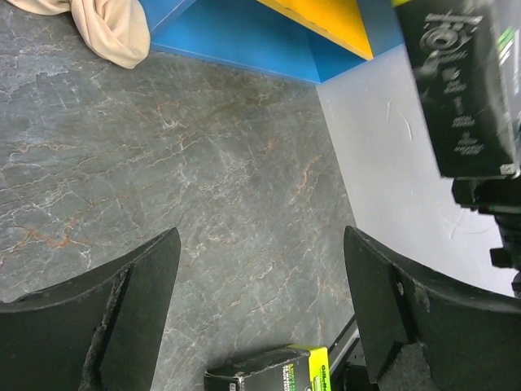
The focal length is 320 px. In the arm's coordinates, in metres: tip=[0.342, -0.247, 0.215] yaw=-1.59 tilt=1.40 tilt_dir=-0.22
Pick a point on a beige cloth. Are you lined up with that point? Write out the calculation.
Beige cloth: at (112, 28)
Going straight down, the gripper lands at: (79, 284)
Error right in the image ≈ -0.043 m (measured parallel to the ground, though from here the point appears right of the landing spot)
Error up in the image ≈ 0.238 m
Image right, in the arm's axes = (cos(yaw), sin(yaw)) = (cos(-1.59), sin(-1.59)) = (-0.019, -1.000)
Image up, in the arm's axes = (-sin(yaw), cos(yaw)) = (1.000, -0.019)
Move = error right * image right + error up * image up = -0.043 * (-0.019, -1.000) + 0.238 * (1.000, -0.019) = (0.239, 0.038) m
Goal = tip + move = (0.342, -0.247) + (0.239, 0.038) = (0.581, -0.209) m
Length of the move = sqrt(0.239^2 + 0.038^2) = 0.242 m
Lined up (within 0.02 m)? 0.242 >= 0.02, so no
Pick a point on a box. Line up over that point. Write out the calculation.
Box: at (291, 368)
Going straight down, the gripper lands at: (79, 284)
Error right in the image ≈ 0.242 m
Error up in the image ≈ -0.073 m
Image right, in the arm's axes = (cos(yaw), sin(yaw)) = (cos(-1.59), sin(-1.59)) = (-0.019, -1.000)
Image up, in the arm's axes = (-sin(yaw), cos(yaw)) = (1.000, -0.019)
Move = error right * image right + error up * image up = 0.242 * (-0.019, -1.000) + (-0.073) * (1.000, -0.019) = (-0.078, -0.241) m
Goal = tip + move = (0.342, -0.247) + (-0.078, -0.241) = (0.264, -0.488) m
Length of the move = sqrt((-0.078)^2 + (-0.241)^2) = 0.253 m
Lined up before the move (within 0.02 m)? 0.253 >= 0.02, so no
